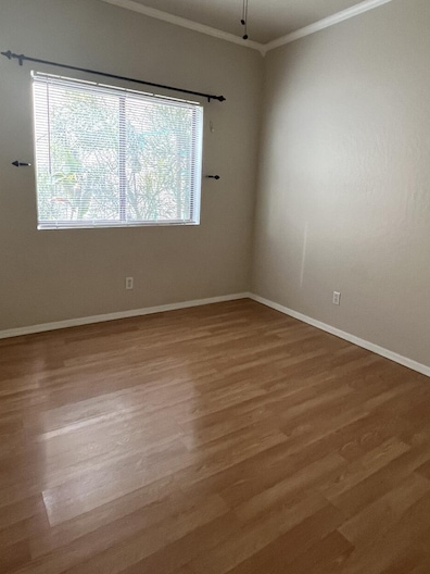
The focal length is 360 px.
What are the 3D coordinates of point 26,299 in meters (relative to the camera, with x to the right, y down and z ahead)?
(-1.55, 0.08, 3.05)

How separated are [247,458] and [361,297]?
71.2 inches

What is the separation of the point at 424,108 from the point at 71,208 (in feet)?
9.35

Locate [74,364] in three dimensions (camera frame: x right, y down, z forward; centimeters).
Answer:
(-99, 53, 264)

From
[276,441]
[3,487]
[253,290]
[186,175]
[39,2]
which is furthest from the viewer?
[253,290]

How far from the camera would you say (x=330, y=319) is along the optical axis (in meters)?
3.35

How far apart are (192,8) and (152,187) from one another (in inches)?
62.2

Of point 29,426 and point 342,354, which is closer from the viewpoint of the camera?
point 29,426

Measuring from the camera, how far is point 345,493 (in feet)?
5.34

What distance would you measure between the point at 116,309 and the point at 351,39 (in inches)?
124

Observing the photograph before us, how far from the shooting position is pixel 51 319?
319 centimetres

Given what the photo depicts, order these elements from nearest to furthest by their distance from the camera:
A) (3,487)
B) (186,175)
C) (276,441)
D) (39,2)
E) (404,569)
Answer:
(404,569) < (3,487) < (276,441) < (39,2) < (186,175)

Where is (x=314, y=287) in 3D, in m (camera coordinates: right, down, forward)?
(0.97, -0.01, 3.47)

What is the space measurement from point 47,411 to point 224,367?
1144 millimetres

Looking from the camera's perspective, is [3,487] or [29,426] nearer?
[3,487]

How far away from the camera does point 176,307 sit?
3.84 metres

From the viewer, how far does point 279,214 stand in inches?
148

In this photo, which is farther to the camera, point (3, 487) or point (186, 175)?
point (186, 175)

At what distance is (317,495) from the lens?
1613 millimetres

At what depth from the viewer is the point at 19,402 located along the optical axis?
219 cm

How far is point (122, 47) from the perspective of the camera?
2.93m

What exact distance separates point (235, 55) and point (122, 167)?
1688 mm

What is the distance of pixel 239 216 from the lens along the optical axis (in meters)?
4.00
